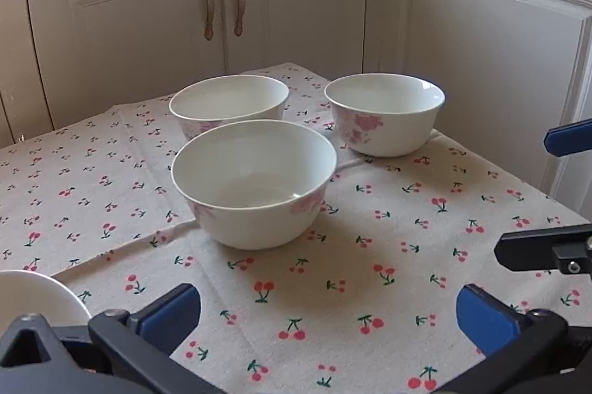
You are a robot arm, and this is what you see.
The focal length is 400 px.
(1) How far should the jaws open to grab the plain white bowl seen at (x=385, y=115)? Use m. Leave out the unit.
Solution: 0.09
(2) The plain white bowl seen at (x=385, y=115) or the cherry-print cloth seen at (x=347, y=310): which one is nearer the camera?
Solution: cherry-print cloth
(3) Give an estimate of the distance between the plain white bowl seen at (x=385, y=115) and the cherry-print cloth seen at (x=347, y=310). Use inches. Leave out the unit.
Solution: 6
